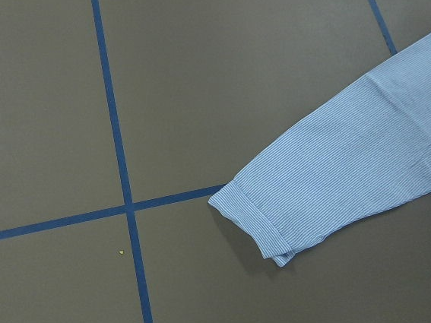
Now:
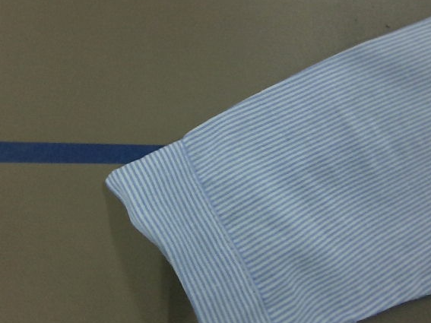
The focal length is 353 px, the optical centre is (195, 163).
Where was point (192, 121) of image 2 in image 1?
[236, 171]
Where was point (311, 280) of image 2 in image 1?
[299, 223]
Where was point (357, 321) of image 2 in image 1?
[325, 238]
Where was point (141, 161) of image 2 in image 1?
[220, 191]
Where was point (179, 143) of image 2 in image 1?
[232, 181]
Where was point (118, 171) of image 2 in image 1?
[212, 197]
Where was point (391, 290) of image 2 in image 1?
[336, 221]
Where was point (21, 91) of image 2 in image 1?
[170, 175]
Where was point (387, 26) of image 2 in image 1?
[310, 109]
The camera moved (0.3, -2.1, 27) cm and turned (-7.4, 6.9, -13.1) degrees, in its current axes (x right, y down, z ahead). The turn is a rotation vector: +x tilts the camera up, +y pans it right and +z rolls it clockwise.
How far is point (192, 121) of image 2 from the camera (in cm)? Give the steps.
Match in image 1: (236, 171)
Lens distortion: small
With the camera's turn undone = (236, 171) rotated by (7.4, -6.9, 13.1) degrees = (196, 130)
Disparity in y = 130 − 121 = 9 px, too small to triangulate
Depth by eye ≈ 18.2 cm
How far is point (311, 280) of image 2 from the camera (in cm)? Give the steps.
Match in image 1: (299, 223)
Lens distortion: small
With the camera's turn undone = (299, 223) rotated by (7.4, -6.9, 13.1) degrees = (243, 193)
Disparity in y = 193 − 280 = -87 px
Pixels from centre = 193 − 163 = 30 px
Depth = (focal length × move down − pixels from centre × move ahead) ÷ disparity = (353 × (-2.1) − 30 × 27) ÷ (-87) = (-741.3 − 810) ÷ (-87) = -1551.3 ÷ (-87) = 17.8 cm
